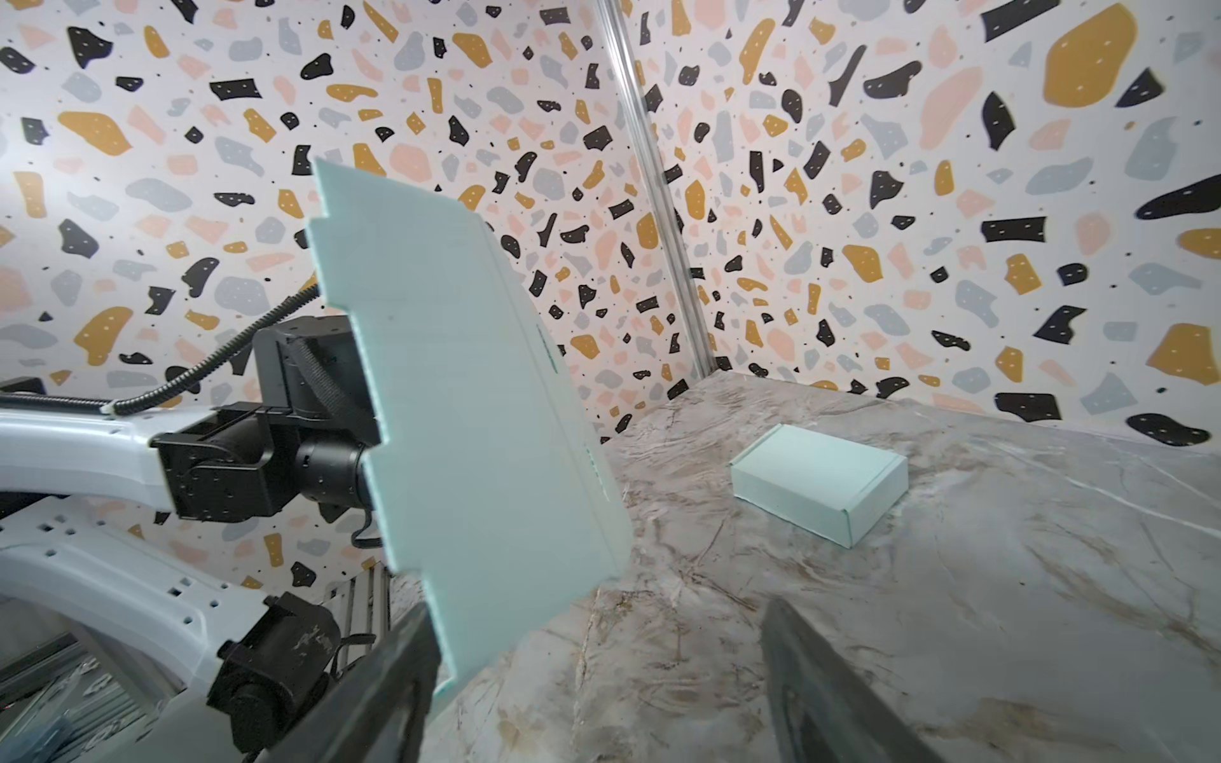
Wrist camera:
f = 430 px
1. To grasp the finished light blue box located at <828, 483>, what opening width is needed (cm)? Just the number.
11
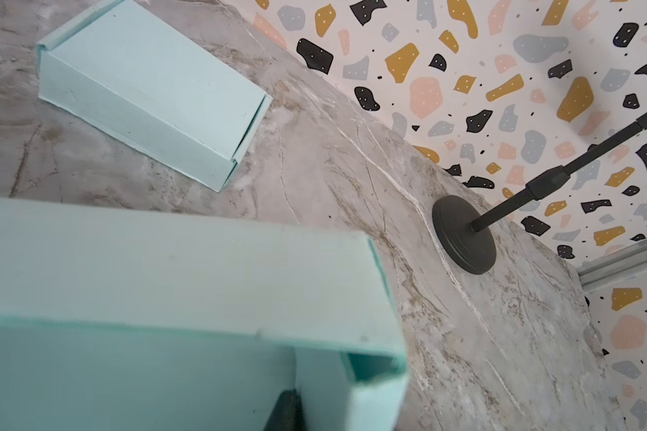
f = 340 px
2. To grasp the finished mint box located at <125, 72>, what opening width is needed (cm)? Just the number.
11
